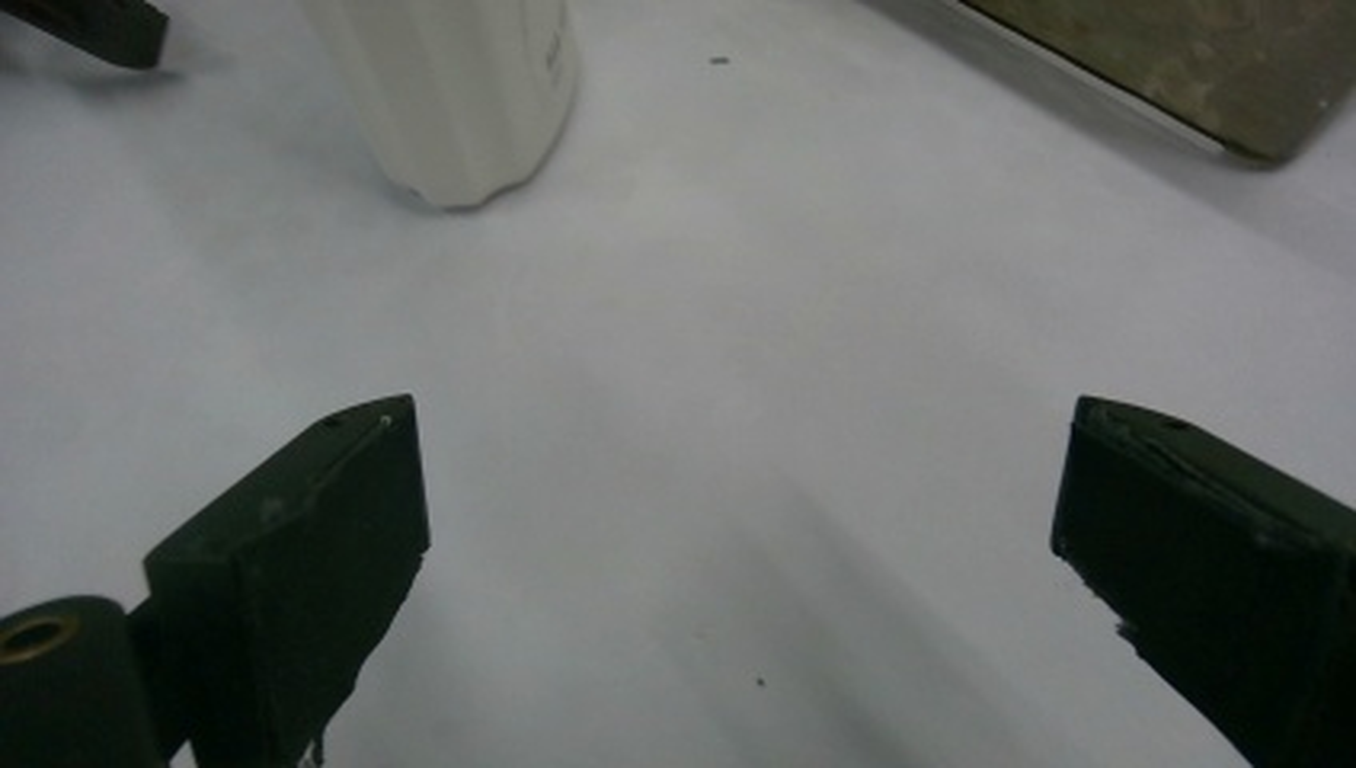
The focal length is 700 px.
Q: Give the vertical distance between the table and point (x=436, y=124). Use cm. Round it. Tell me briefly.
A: It's 3 cm up.
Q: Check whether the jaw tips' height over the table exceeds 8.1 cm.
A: no
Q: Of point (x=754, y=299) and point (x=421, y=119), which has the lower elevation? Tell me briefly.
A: Point (x=754, y=299) is lower.
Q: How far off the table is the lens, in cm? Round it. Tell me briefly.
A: It's 14 cm up.
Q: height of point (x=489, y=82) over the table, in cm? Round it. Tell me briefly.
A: Its height is 4 cm.
